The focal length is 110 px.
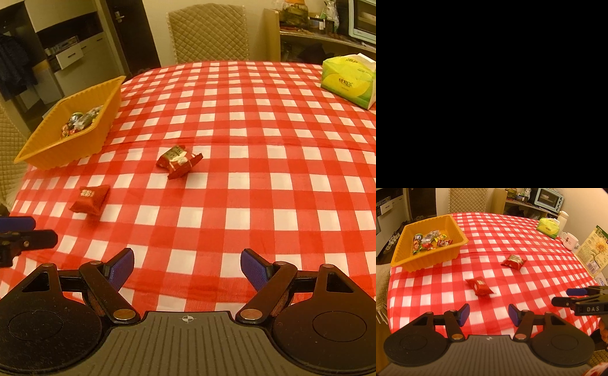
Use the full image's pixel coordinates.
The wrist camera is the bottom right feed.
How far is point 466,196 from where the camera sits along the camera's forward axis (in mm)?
907

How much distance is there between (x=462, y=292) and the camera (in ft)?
0.816

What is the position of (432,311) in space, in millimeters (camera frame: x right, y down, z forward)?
(-126, 69, 208)

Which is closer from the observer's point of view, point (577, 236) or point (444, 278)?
point (444, 278)

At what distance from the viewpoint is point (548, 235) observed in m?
0.556

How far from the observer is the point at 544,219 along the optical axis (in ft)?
1.712

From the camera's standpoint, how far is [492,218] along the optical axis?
0.575 m

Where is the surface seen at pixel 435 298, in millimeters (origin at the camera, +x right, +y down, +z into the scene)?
(-126, 45, 227)

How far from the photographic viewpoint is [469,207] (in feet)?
3.329

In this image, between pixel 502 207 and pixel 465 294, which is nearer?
pixel 465 294

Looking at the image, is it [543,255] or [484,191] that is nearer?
[543,255]

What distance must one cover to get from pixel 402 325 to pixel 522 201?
4.688 ft

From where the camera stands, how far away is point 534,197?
3.147ft

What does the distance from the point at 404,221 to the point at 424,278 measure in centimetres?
308.1

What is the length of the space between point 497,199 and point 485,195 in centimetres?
16.1

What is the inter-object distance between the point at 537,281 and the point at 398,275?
42.3cm

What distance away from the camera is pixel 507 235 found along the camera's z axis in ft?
1.476
